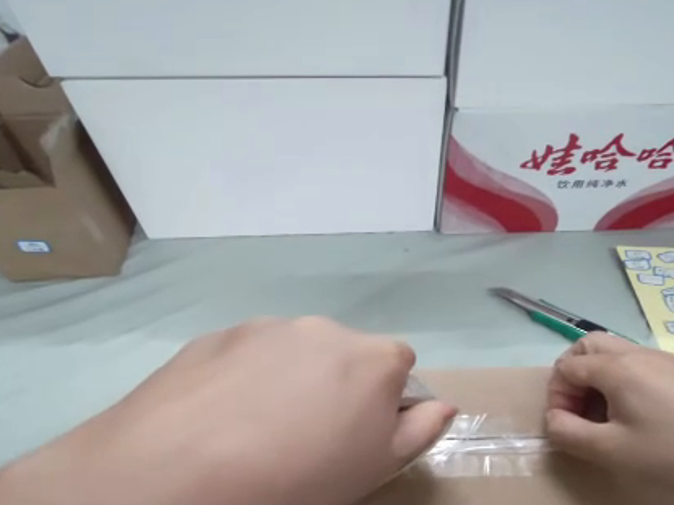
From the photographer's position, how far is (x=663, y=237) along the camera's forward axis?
0.596 metres

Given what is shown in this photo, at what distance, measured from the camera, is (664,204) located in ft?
1.950

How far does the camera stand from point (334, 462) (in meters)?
0.108

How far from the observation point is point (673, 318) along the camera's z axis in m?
0.471

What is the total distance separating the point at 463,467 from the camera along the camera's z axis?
214mm

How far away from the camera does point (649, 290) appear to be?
20.00 inches

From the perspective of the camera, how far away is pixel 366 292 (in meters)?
0.538

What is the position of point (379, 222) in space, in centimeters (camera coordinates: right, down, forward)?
(5.6, -4.4, 63.5)

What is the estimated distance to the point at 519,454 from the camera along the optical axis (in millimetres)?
218

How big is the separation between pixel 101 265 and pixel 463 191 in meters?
0.414

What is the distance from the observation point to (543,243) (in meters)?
0.603

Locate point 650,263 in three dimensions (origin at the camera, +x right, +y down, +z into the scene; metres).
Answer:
(0.350, 0.014, 0.541)

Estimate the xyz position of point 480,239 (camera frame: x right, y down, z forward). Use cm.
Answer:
(17.6, -1.8, 61.8)
